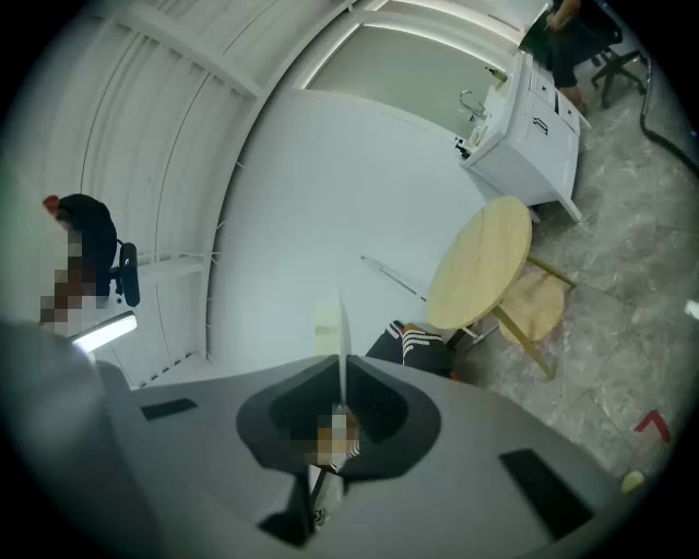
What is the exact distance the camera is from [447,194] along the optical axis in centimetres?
98.1

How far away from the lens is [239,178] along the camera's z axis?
1219 mm

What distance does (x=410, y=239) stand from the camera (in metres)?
1.121

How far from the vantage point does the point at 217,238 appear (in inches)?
56.48

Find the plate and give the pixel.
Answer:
(342, 339)

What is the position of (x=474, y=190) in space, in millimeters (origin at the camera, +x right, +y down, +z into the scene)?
(859, -604, 926)

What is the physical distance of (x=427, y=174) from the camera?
38.09 inches

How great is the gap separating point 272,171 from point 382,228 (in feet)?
3.347

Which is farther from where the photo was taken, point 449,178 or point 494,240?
point 449,178

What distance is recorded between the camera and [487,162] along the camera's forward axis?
0.709 metres

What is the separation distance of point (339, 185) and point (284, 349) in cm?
167.5

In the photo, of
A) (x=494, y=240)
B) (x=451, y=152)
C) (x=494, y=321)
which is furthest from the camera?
(x=494, y=321)

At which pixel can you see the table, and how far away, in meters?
(481,261), 0.461 meters

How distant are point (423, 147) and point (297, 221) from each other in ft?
3.513

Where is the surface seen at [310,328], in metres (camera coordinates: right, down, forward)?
(-0.383, 0.481, 1.478)

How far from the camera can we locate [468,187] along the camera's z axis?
3.054 feet

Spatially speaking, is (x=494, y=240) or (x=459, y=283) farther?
(x=459, y=283)

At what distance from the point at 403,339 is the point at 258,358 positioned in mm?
1787

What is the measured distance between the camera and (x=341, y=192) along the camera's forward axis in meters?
1.117
